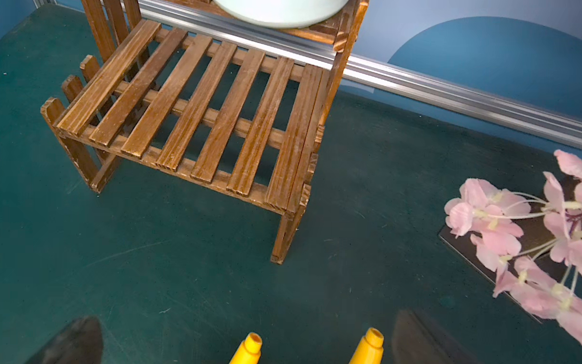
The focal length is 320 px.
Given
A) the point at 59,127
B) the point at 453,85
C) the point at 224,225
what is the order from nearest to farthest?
the point at 59,127, the point at 224,225, the point at 453,85

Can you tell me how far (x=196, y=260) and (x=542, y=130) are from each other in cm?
56.3

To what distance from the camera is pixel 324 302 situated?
17.84 inches

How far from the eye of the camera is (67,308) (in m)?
0.372

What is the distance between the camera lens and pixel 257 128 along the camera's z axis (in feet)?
1.256

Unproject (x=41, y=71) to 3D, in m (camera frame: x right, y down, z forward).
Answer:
(-0.494, -0.205, 0.548)

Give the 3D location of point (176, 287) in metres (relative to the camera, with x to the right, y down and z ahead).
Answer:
(-0.154, 0.129, 0.416)

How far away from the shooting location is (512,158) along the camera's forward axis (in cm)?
64.8

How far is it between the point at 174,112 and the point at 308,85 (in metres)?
0.180

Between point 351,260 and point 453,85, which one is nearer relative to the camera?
point 351,260

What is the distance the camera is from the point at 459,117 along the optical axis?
650 mm

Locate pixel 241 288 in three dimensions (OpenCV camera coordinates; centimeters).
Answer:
(-6.8, 13.1, 43.6)

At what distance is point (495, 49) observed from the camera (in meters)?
0.552

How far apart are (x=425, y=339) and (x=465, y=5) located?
54.8 cm

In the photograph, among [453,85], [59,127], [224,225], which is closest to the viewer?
[59,127]

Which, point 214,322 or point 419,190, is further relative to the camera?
point 419,190

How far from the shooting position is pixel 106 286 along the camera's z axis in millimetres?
395

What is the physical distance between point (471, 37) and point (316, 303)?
17.46 inches

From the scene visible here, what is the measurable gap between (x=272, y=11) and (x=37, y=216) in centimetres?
42.3

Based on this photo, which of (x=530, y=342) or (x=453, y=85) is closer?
(x=530, y=342)

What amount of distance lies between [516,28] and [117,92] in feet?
1.878

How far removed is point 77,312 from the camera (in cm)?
37.3

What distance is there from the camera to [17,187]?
428mm
